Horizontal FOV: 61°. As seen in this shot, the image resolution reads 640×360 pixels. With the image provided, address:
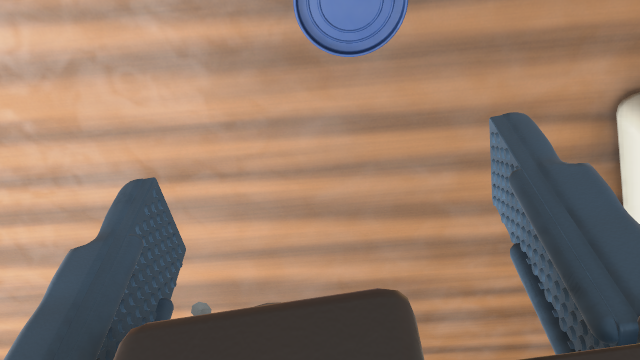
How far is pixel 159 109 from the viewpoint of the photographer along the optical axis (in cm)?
44.6

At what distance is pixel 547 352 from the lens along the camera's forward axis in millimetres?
623

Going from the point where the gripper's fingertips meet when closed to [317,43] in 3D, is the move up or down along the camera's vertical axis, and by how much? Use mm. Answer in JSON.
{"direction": "up", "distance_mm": 83}

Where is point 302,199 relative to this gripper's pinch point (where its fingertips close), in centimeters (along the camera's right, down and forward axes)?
(-1.8, 1.6, 34.1)

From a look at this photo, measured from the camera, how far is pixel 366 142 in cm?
46.7

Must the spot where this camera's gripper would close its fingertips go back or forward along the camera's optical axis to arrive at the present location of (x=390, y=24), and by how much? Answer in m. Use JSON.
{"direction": "forward", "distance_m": 0.160}

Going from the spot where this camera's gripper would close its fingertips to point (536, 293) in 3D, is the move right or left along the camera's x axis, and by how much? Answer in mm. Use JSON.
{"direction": "right", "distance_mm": 47}

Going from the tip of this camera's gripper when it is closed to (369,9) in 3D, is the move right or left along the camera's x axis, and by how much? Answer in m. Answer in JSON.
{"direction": "right", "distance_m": 0.027}

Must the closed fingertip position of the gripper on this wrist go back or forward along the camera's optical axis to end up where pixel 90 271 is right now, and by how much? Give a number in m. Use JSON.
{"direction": "back", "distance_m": 0.037}

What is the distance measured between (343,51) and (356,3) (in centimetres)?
2.9

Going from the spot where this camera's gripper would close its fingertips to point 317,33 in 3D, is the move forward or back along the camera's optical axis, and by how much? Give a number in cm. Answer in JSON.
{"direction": "forward", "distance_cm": 16.3}

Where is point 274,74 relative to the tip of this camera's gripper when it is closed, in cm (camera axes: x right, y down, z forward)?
(-3.8, -8.6, 27.3)

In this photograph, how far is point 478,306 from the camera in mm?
580

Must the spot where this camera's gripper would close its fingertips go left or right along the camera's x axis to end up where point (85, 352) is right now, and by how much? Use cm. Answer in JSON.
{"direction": "left", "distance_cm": 4.6}

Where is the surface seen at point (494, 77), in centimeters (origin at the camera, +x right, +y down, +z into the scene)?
(14.1, -8.3, 43.5)

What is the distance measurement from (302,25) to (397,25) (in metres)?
0.055

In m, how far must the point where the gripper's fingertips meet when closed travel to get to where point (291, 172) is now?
0.325

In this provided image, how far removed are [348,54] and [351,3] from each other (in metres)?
0.029

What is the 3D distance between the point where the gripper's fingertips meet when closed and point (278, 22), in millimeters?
280

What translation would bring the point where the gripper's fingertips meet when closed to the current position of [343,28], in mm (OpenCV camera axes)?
(12, -92, 161)
